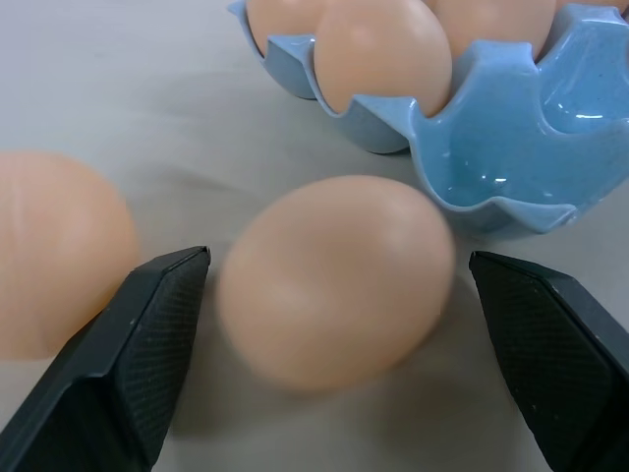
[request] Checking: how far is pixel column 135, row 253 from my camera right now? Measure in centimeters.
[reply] The depth is 8.7 cm.
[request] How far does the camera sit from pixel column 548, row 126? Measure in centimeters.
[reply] The camera is 10.4 cm from pixel column 548, row 126.
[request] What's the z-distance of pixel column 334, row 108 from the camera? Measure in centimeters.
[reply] I'd estimate 10.6 cm.
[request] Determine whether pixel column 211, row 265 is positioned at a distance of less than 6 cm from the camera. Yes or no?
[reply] No.
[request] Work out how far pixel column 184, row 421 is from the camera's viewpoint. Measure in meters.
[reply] That's 0.082 m.
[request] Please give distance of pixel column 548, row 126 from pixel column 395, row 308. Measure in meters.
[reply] Estimated: 0.074 m.
